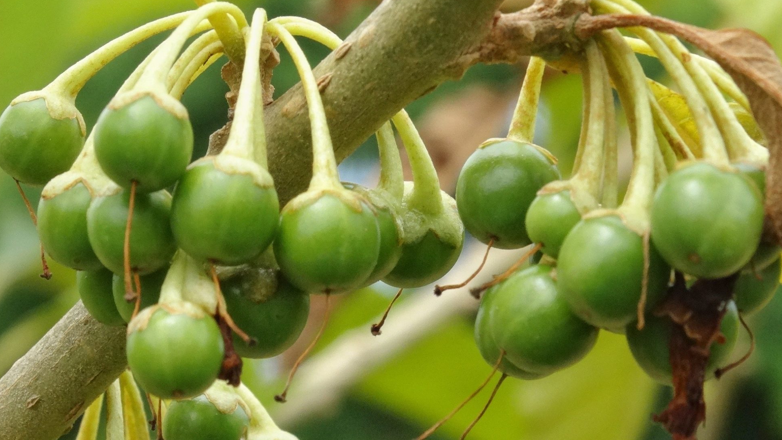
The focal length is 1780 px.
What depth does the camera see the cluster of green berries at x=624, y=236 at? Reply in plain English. The cluster of green berries at x=624, y=236 has a depth from the camera of 182 mm.
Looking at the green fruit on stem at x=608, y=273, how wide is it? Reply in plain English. To fit around the green fruit on stem at x=608, y=273, the fingers should spread 11 mm.
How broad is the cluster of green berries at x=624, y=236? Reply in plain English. The real width of the cluster of green berries at x=624, y=236 is roughly 39 mm.
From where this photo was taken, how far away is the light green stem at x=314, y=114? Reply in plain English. The light green stem at x=314, y=114 appears at a camera distance of 194 mm.
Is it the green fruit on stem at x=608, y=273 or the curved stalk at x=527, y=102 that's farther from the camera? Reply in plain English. Of the green fruit on stem at x=608, y=273 and the curved stalk at x=527, y=102, the one sitting further away is the curved stalk.
